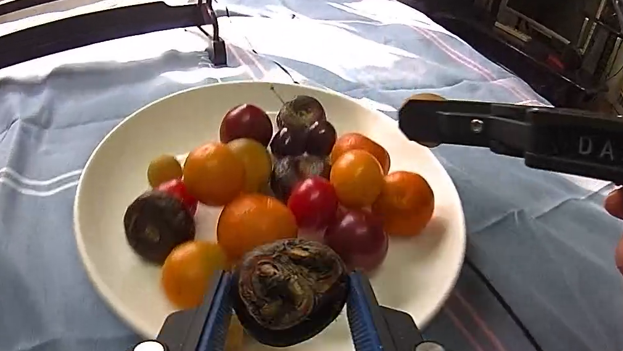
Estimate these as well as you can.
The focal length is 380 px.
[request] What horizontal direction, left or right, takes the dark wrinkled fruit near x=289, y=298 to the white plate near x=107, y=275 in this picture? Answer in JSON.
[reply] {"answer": "left"}
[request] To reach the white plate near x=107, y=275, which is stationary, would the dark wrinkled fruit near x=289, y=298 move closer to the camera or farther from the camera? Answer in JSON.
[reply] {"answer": "farther"}
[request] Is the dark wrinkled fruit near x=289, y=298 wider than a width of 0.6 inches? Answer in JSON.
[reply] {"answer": true}
